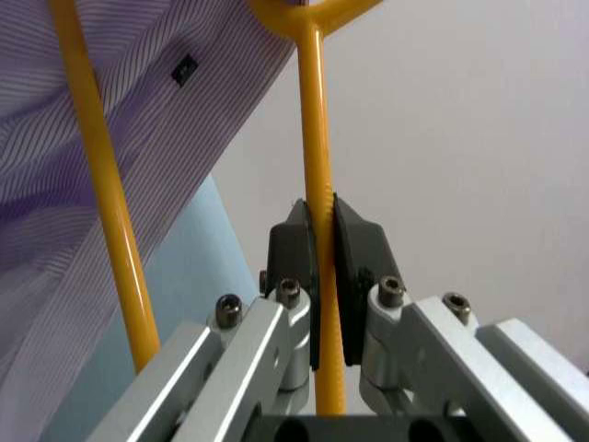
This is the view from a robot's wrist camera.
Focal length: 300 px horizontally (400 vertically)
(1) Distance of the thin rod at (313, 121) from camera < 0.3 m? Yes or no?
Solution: Yes.
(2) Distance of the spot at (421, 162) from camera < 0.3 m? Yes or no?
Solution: No.
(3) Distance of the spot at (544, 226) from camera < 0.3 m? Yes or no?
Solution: No.
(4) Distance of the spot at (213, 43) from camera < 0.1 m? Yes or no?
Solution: No.
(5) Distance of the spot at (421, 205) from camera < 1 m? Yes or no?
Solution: Yes.
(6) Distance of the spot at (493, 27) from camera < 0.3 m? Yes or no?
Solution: No.
